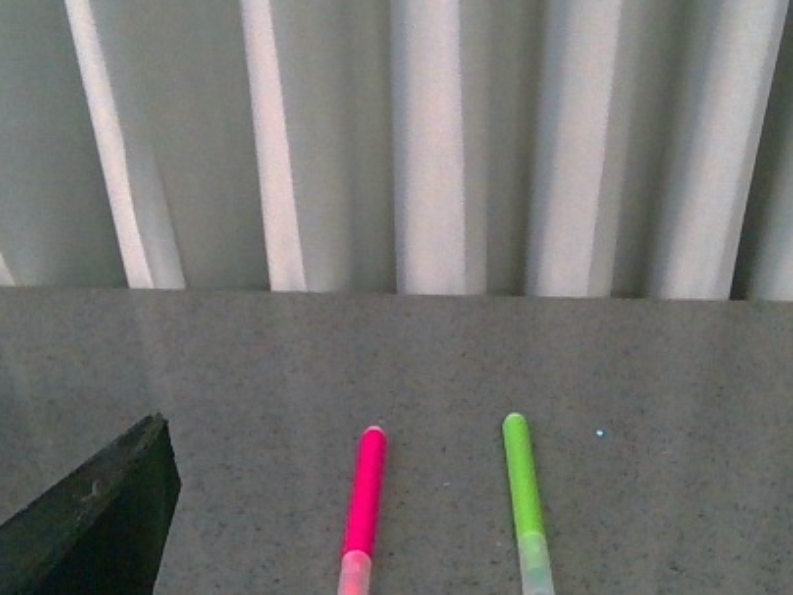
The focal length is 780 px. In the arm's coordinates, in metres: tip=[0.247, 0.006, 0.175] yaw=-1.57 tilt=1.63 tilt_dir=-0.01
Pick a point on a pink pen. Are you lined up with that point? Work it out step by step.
Pink pen: pixel (371, 454)
Going straight down, the gripper lands: below the picture
Gap right in the picture ≈ -0.043 m
Gap up in the picture ≈ 0.289 m
Picture right, in the arm's axes = (cos(yaw), sin(yaw)) = (cos(-1.57), sin(-1.57)) = (0.001, -1.000)
Picture up, in the arm's axes = (-sin(yaw), cos(yaw)) = (1.000, 0.001)
Move = gap right × picture right + gap up × picture up = -0.043 × (0.001, -1.000) + 0.289 × (1.000, 0.001) = (0.289, 0.043) m
New position = tip + move = (0.247, 0.006) + (0.289, 0.043) = (0.536, 0.049) m
Distance to move = √(0.289² + 0.043²) = 0.292 m
Lined up (within 0.02 m)? 0.292 ≥ 0.02, so no
